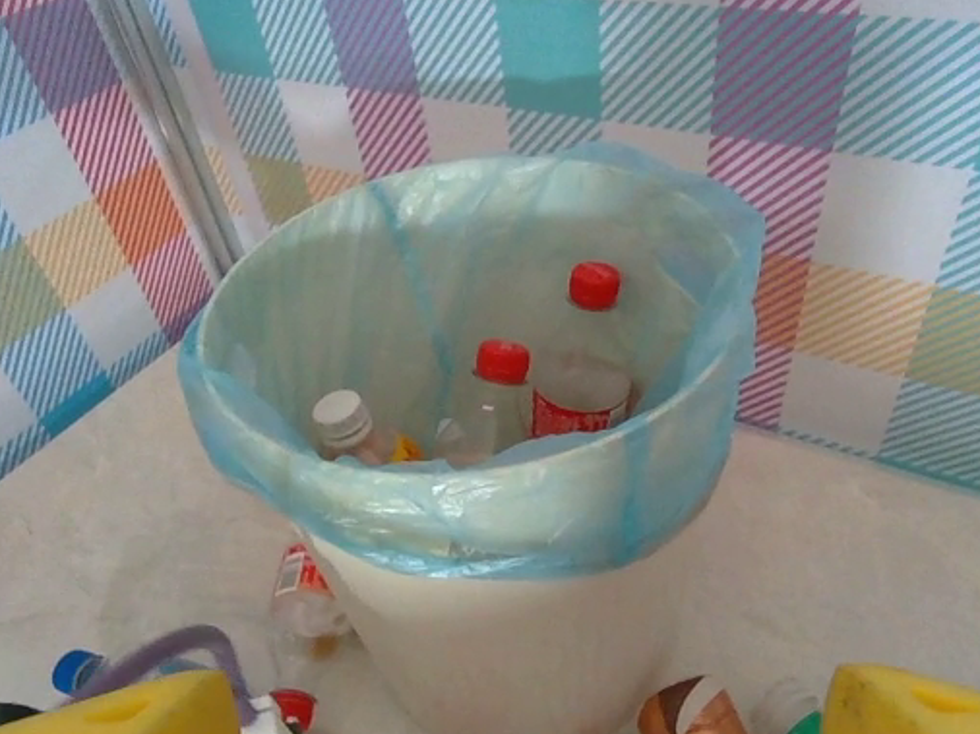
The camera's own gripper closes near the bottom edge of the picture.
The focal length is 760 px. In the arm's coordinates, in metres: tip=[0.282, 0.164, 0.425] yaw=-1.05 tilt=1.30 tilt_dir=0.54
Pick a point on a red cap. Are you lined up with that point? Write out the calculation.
Red cap: pixel (595, 281)
Spot straight below the gripper: below the picture
Offset right in the picture ≈ 0.032 m
Offset up in the picture ≈ 0.344 m
Picture right, in the arm's axes = (cos(yaw), sin(yaw)) = (cos(-1.05), sin(-1.05)) = (0.498, -0.867)
Picture up, in the arm's axes = (-sin(yaw), cos(yaw)) = (0.867, 0.498)
Move = offset right * picture right + offset up * picture up = 0.032 * (0.498, -0.867) + 0.344 * (0.867, 0.498) = (0.314, 0.144) m
Goal = tip + move = (0.282, 0.164) + (0.314, 0.144) = (0.596, 0.308) m
Distance to move = sqrt(0.314^2 + 0.144^2) = 0.345 m
Lined up (within 0.02 m)? 0.345 >= 0.02, so no
